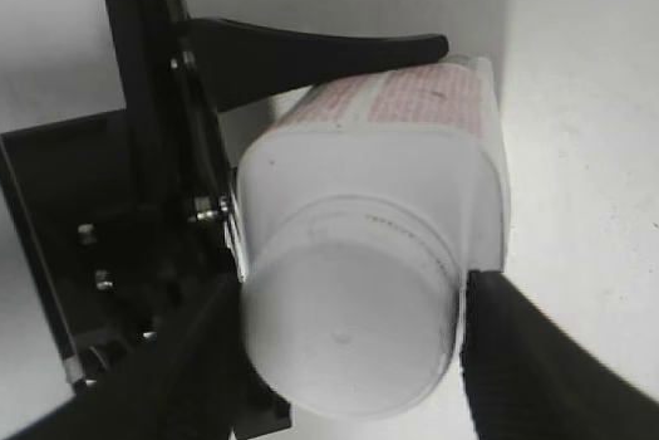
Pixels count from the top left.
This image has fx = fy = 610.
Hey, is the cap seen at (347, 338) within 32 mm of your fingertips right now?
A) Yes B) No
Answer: A) Yes
